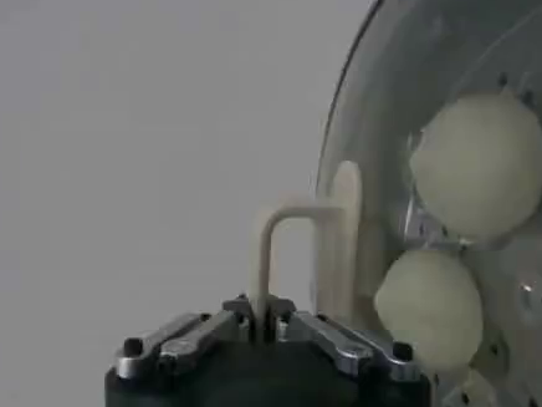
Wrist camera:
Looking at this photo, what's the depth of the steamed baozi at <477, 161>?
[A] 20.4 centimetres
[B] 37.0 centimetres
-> [A]
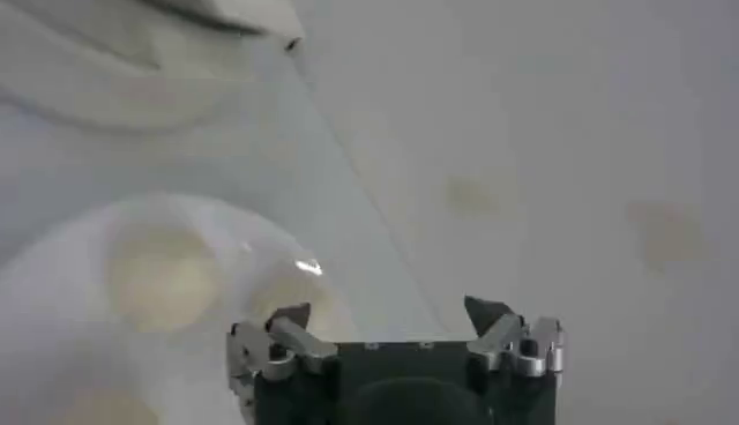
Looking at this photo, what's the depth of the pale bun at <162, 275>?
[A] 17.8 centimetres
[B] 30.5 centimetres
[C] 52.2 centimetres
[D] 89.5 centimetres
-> [B]
